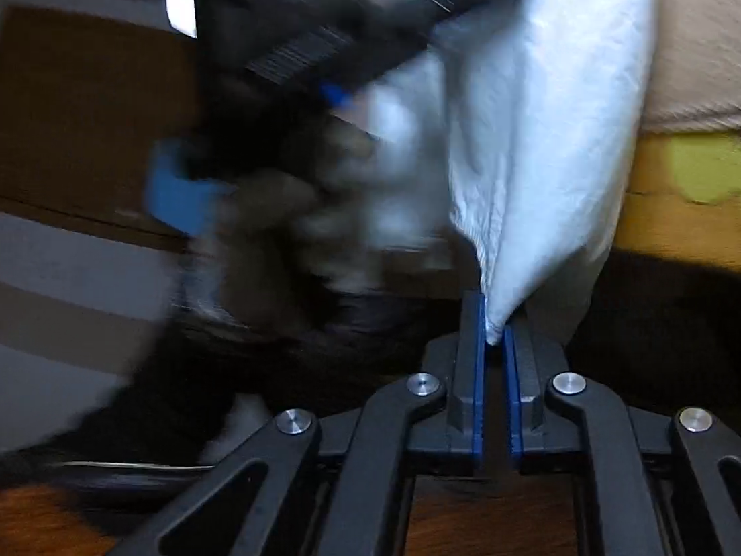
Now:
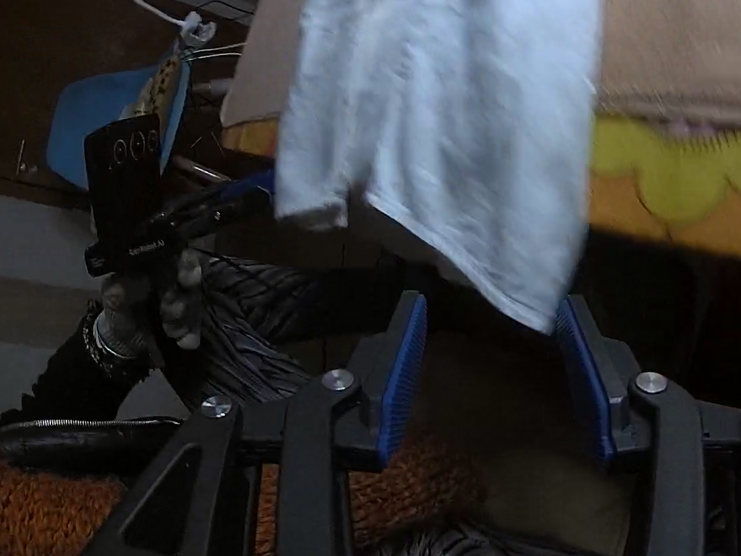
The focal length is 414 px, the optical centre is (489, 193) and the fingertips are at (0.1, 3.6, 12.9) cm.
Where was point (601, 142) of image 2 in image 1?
[695, 164]
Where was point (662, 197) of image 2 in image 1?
out of view
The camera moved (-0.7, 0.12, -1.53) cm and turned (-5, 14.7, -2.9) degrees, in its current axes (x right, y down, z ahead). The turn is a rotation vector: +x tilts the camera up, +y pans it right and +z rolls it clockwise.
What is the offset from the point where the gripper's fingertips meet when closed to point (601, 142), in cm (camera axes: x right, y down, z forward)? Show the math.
Match in image 1: (695, 164)
Lens distortion: too large to triangulate
Depth ≈ 14.0 cm
Right of the camera = (x - centre x) * depth / focal length = (601 - 489) * 14.0 / 414 = 3.8 cm
Down from the camera = (y - centre y) * depth / focal length = (142 - 193) * 14.0 / 414 = -1.7 cm
Offset = (right, down, depth) - fingertips = (3.8, -1.7, 14.0) - (0.1, 3.6, 12.9) = (3.7, -5.3, 1.1) cm
Would the fingertips close on that exact spot? no
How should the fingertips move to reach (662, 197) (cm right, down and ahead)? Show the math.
Match in image 1: out of view, so can't triangulate
Depth ≈ 12.3 cm
Right of the camera ≈ 5.5 cm
Down from the camera ≈ 0.1 cm
Offset = (right, down, depth) - fingertips = (5.5, 0.1, 12.3) - (0.1, 3.6, 12.9) = (5.4, -3.5, -0.6) cm
Would the fingertips close on that exact spot? no
